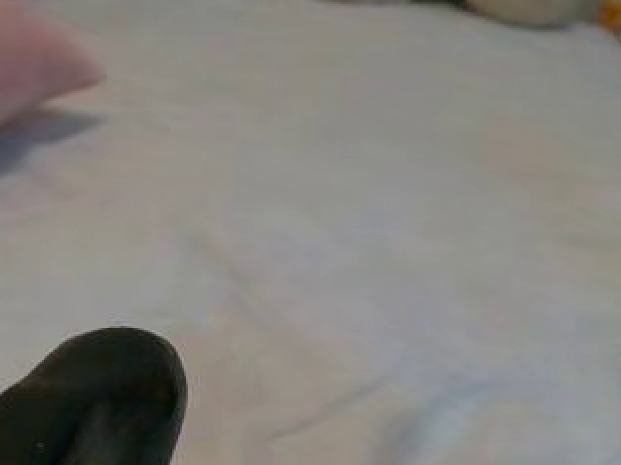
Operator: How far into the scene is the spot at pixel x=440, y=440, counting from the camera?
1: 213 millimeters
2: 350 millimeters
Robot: 2
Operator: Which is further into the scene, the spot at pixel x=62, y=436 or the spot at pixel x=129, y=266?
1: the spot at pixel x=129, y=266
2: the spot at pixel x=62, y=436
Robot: 1
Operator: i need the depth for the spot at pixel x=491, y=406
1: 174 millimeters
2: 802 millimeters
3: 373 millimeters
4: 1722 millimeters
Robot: 3
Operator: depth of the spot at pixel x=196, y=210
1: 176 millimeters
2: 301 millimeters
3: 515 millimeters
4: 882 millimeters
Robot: 3
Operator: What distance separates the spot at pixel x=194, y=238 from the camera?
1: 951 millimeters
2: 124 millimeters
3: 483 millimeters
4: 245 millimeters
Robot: 3
